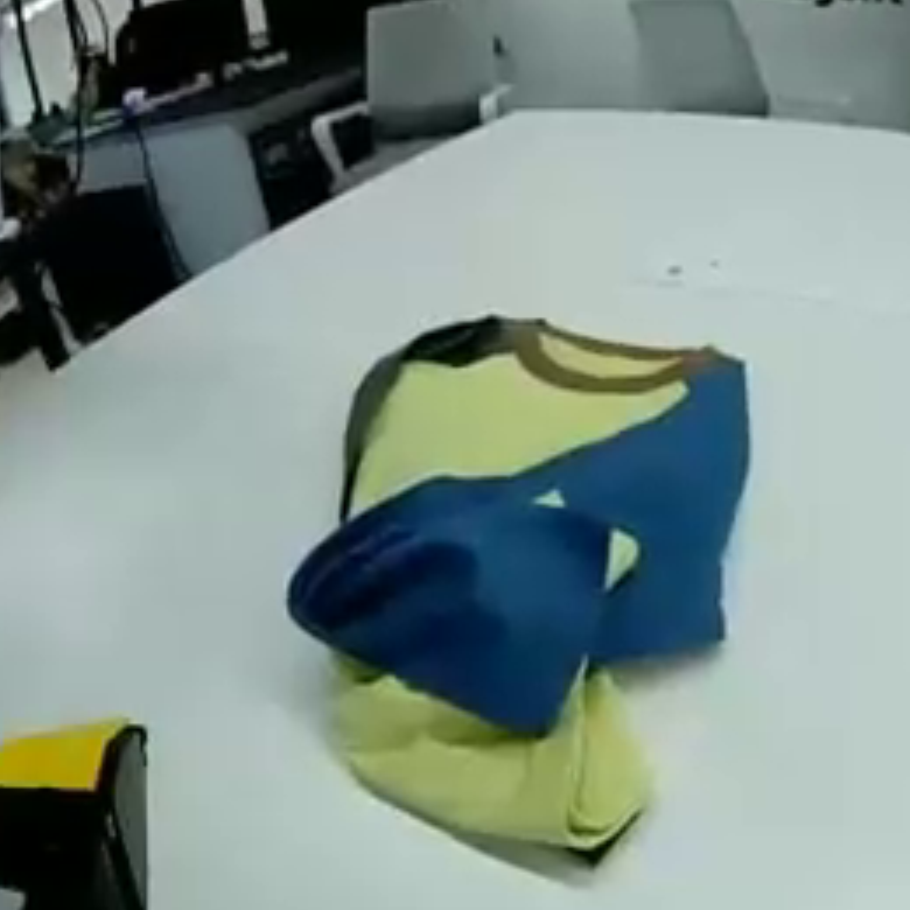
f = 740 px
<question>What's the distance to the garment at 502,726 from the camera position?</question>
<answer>241 millimetres</answer>
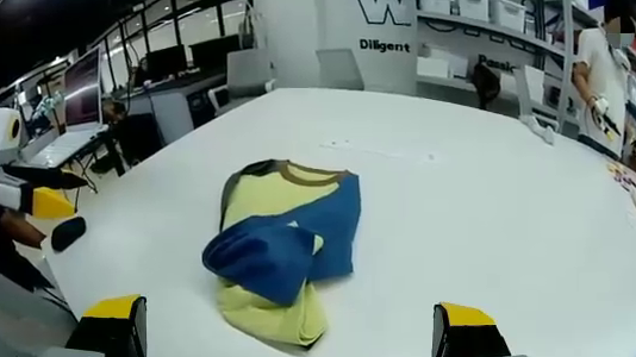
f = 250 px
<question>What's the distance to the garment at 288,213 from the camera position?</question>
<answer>356 millimetres</answer>
